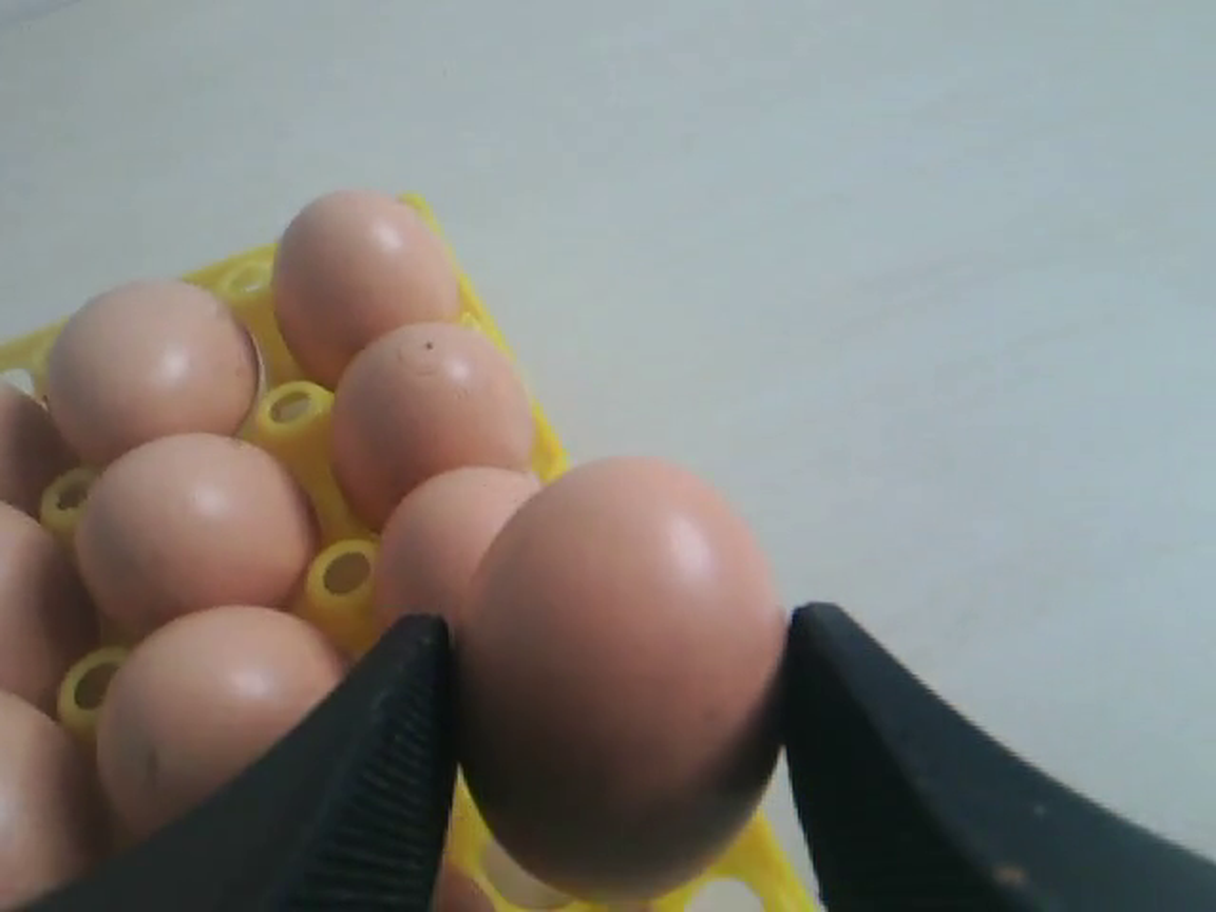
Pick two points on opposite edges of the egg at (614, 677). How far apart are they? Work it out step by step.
Physical size ≈ 3.6 cm
Endpoints: (460, 683), (777, 672)
Size in pixels = √((777 - 460)² + (683 - 672)²) = 317 px
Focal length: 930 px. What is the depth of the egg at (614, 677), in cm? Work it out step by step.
Distance = focal length × physical size / size in pixels = 930 × 3.6 / 317 = 10.6 cm
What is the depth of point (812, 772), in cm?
10.7
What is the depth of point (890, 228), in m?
0.289
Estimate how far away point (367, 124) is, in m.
0.351
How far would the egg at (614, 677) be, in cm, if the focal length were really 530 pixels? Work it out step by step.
Distance = focal length × physical size / size in pixels = 530 × 3.6 / 317 = 6.0 cm
